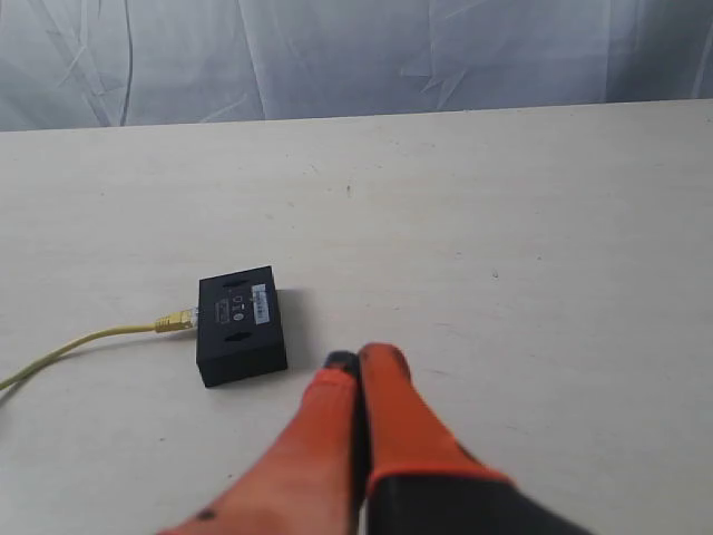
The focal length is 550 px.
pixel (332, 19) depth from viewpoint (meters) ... 0.73
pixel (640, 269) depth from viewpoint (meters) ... 0.41
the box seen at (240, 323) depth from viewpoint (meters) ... 0.36
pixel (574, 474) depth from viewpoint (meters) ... 0.28
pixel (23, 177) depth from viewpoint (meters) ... 0.62
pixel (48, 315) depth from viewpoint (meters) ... 0.42
